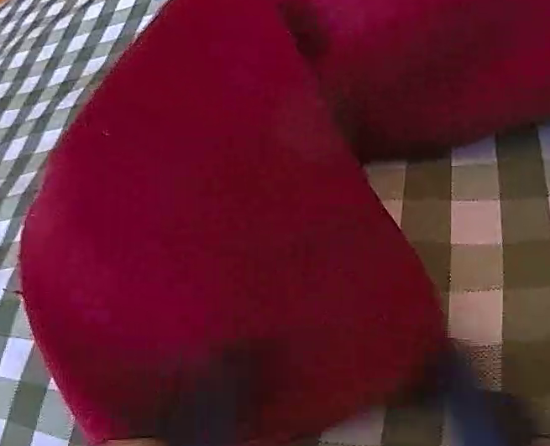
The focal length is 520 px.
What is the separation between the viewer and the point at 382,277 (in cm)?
12.5

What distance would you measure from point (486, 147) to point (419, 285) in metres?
0.050

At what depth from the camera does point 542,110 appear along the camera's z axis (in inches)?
5.45

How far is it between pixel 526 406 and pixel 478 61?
0.098 metres

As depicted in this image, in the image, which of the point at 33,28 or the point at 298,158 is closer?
the point at 298,158

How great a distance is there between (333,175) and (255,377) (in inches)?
2.21

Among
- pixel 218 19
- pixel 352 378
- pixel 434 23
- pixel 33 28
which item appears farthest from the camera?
pixel 33 28

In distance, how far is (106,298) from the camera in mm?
126

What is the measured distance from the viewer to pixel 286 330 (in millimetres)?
124

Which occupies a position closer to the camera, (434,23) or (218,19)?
(434,23)

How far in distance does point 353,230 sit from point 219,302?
0.124ft

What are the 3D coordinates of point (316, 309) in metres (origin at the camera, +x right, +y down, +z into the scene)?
(0.010, 0.021, 0.125)

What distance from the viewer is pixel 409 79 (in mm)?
145

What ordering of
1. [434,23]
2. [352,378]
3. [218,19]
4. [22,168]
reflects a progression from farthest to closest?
[22,168], [218,19], [434,23], [352,378]

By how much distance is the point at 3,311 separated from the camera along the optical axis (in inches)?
6.69

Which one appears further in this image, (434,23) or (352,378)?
(434,23)

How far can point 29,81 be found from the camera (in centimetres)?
28.2

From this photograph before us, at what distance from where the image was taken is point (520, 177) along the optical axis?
13.2cm

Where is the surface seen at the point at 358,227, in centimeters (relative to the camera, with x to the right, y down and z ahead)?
(2.1, 0.1, 13.0)

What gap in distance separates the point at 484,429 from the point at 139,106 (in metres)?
0.123

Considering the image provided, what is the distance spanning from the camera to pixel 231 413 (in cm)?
10.0

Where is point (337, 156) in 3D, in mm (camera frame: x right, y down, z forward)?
(17, -18, 140)
